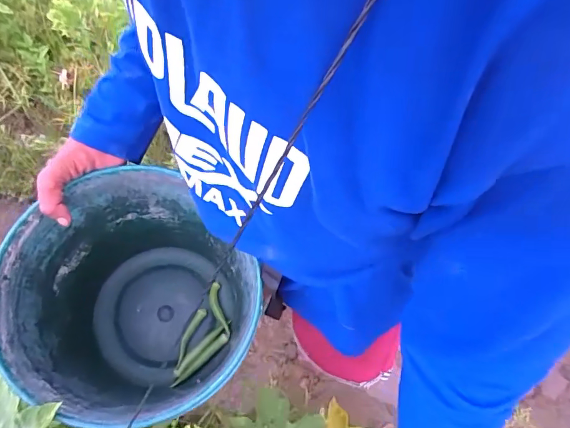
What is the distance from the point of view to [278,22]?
18.4 centimetres

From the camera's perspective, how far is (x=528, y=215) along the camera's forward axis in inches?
7.45

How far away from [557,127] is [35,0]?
5.372ft

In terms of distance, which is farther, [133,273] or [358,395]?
[358,395]

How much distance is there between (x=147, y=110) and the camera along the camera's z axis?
497 mm

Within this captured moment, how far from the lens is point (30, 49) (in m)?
1.266

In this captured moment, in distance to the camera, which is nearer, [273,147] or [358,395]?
[273,147]

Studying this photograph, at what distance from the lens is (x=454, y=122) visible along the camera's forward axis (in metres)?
0.171

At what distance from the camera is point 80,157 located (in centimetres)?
47.5

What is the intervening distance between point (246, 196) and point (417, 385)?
24.7 cm

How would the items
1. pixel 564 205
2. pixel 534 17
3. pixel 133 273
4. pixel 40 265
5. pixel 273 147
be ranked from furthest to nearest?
1. pixel 133 273
2. pixel 40 265
3. pixel 273 147
4. pixel 564 205
5. pixel 534 17

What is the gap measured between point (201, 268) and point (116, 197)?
0.263 meters

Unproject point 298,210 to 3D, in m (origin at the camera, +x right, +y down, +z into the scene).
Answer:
(0.009, -0.002, 0.289)

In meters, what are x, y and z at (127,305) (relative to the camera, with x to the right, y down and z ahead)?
(-0.278, 0.162, 0.735)

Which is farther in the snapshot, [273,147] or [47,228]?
[47,228]

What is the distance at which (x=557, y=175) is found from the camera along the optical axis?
160 millimetres

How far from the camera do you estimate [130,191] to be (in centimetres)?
55.5

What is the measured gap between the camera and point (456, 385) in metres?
0.346

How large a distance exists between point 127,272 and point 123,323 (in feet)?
0.299

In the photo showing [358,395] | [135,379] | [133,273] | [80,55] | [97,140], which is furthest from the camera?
[80,55]

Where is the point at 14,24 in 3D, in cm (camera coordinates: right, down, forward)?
(-87.2, -61.0, 133.2)

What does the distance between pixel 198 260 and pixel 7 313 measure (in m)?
0.359

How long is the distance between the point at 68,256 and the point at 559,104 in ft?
1.989
